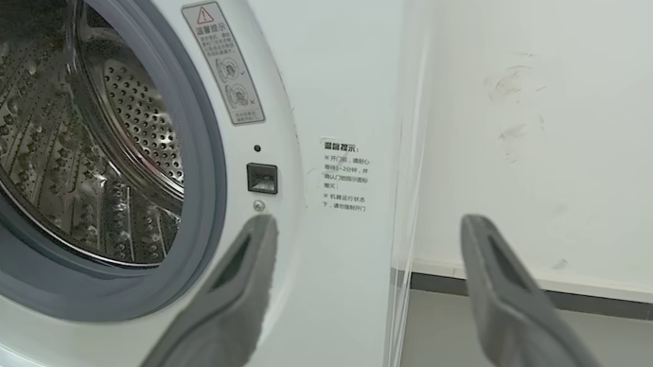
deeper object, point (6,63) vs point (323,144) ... Point (6,63)
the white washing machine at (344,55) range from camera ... 28.0 centimeters
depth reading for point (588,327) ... 88.4 centimeters
